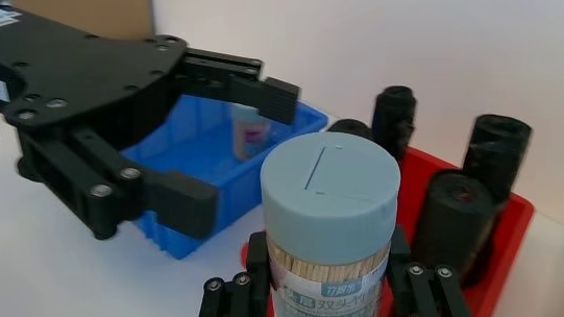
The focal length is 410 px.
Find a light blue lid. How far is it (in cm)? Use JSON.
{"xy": [329, 184], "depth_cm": 12.7}
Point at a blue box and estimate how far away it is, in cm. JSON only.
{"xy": [190, 144], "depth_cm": 54.7}
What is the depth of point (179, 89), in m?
0.201
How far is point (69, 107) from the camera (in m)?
0.141
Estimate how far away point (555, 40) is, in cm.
42.3
